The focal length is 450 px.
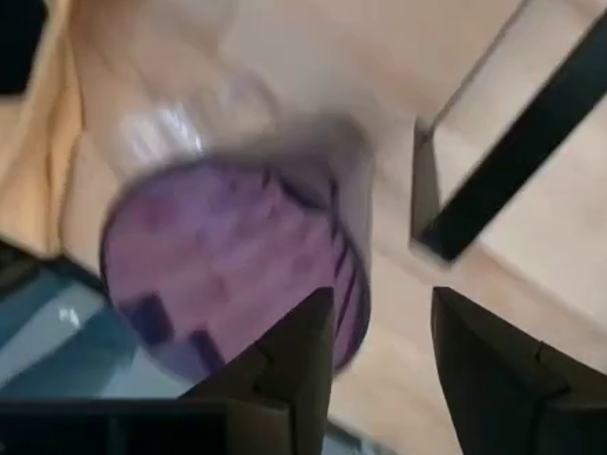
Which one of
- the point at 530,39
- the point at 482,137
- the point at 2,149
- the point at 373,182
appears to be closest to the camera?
the point at 530,39

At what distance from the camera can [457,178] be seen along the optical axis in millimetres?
268

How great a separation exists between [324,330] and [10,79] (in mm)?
272

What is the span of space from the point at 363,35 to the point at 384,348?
0.216m

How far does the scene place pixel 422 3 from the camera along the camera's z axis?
0.234 metres

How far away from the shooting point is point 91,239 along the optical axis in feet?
1.158

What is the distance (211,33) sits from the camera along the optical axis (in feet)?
0.882

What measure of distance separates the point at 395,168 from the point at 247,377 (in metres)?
0.228

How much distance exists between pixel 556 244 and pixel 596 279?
36 mm

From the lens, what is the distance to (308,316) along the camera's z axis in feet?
0.286

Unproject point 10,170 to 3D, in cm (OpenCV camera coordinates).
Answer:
(-19.4, -3.8, 31.5)

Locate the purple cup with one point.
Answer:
[233, 258]

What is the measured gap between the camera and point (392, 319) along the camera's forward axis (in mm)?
317

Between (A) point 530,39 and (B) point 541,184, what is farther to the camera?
(B) point 541,184

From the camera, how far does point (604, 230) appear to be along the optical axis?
0.840 ft

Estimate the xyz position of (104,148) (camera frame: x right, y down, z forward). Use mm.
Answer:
(-135, -54, 318)

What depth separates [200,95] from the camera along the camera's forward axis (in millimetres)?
285
